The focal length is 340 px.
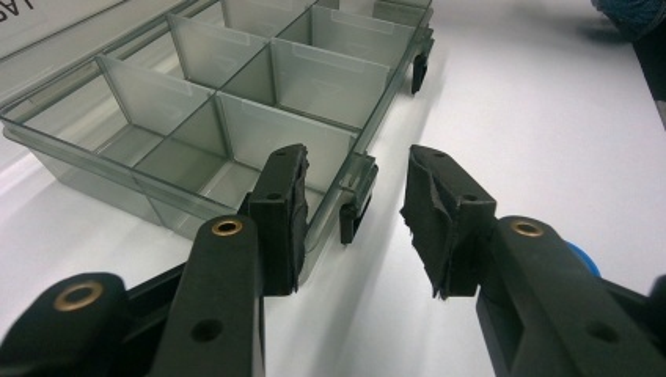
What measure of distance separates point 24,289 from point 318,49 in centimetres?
15.6

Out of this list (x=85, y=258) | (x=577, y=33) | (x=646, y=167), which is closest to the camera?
(x=85, y=258)

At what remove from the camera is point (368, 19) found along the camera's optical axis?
19.4 cm

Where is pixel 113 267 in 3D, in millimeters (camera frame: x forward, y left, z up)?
(135, 88, -31)

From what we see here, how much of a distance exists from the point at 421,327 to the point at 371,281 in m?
0.025

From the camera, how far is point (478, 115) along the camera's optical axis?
0.693ft

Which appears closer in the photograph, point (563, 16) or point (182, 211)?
point (182, 211)

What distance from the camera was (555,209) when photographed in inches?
6.51

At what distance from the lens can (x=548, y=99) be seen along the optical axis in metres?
0.227

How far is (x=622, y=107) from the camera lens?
22.5cm

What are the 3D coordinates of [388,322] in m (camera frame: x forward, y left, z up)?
(0.127, -0.021, -0.050)

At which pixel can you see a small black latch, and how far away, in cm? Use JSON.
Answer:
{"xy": [351, 212], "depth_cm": 12.5}

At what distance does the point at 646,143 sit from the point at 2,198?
341mm

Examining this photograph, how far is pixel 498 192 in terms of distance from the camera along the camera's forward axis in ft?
0.561

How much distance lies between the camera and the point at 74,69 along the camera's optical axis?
147 millimetres

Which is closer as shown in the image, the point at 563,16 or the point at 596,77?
the point at 596,77

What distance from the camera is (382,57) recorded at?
20.5 cm
